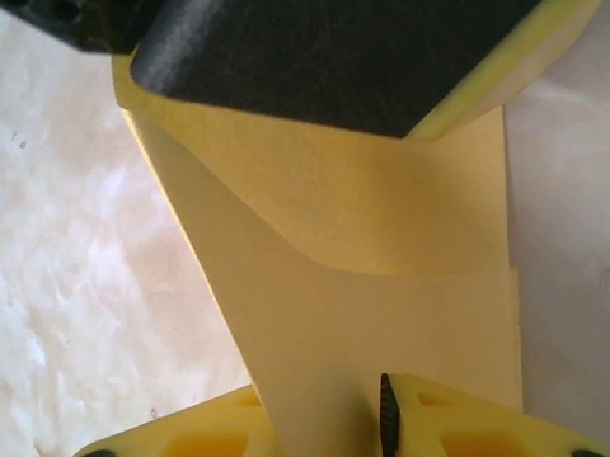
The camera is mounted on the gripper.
range to point <455, 392>: 7.9 cm
range to point <196, 397>: 14.8 cm
range to point <516, 281>: 10.2 cm
range to point <273, 411>: 7.3 cm
range to point <117, 324>: 17.2 cm
